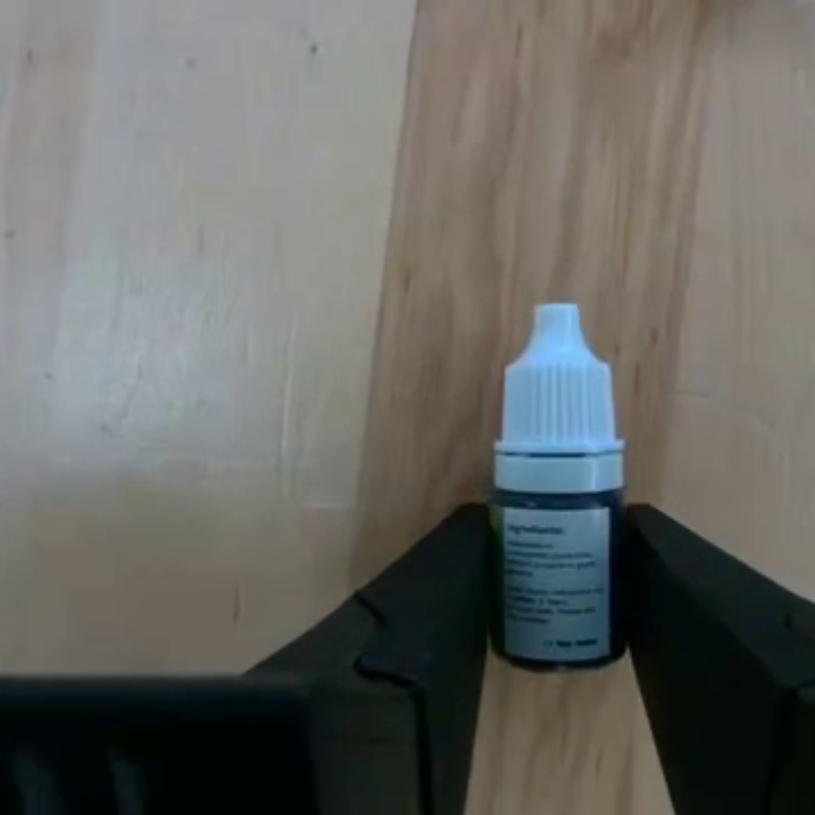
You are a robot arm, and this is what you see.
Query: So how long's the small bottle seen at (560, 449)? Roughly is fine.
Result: about 2 in
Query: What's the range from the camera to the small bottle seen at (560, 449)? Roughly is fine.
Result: about 4 in
